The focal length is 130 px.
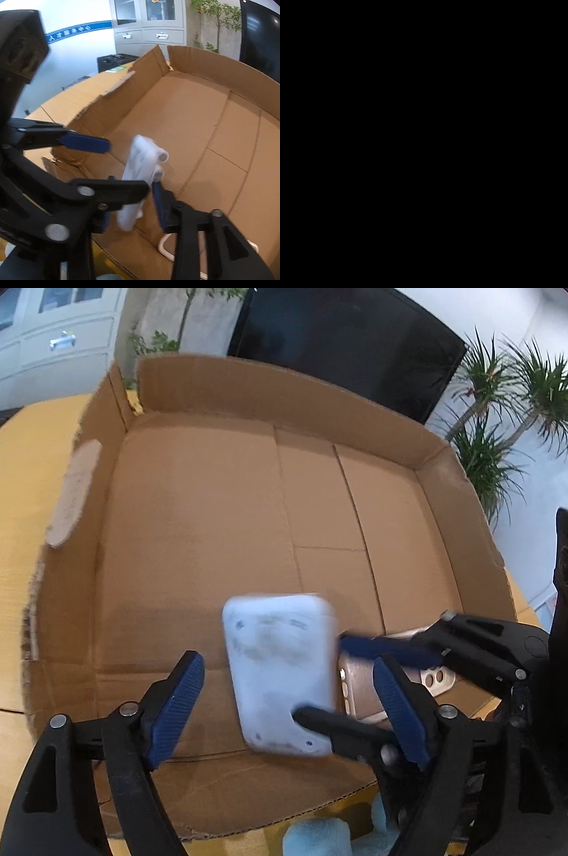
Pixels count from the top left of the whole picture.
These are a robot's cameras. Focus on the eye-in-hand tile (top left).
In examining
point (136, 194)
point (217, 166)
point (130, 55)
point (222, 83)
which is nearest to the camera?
point (136, 194)

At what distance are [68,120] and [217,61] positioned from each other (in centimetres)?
40.5

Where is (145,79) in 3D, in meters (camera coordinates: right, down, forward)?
(0.011, -0.122, 0.244)

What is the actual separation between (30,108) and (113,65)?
949mm

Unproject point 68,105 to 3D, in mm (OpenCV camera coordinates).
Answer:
(-248, -120, 398)

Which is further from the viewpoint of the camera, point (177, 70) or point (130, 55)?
point (130, 55)

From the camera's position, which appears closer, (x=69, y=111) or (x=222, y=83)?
(x=222, y=83)

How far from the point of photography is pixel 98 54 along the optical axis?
3.532ft

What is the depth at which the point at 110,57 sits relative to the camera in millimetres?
925

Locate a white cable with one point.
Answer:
(165,248)

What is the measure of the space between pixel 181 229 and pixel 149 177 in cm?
5.0

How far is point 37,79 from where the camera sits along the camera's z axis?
83.0 centimetres

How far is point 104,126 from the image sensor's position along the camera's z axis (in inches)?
8.39

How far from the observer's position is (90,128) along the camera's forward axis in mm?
196

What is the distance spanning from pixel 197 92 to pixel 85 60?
1.244m

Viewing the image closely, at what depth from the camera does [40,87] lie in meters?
0.909

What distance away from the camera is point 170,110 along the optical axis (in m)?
0.224

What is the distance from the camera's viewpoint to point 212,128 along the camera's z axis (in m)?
0.189
